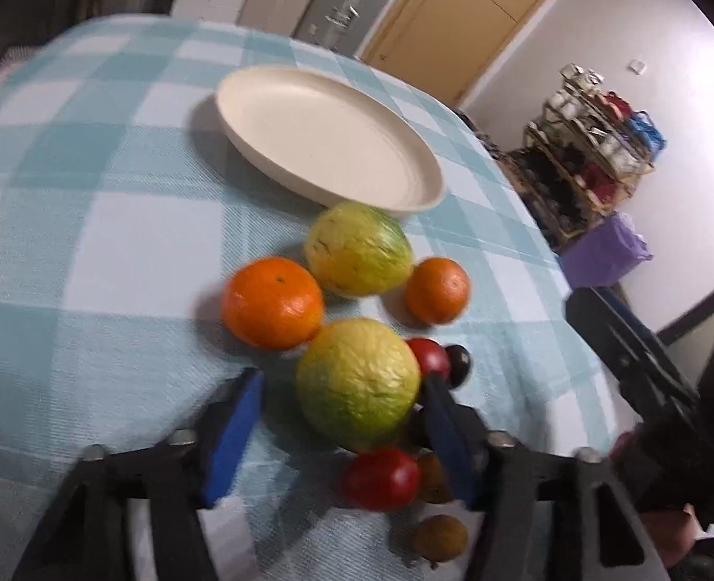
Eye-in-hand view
which nearer point (224,338) vs point (476,241) = point (224,338)
which nearer point (569,417) vs point (82,328) = point (82,328)
which nearer point (152,49) vs point (303,424) = point (303,424)
camera-to-point (183,191) distance = 7.6 in
point (476,241)–point (569,417) distance = 9.4 in
spatial distance point (152,49) to point (303,424) = 18.7 in
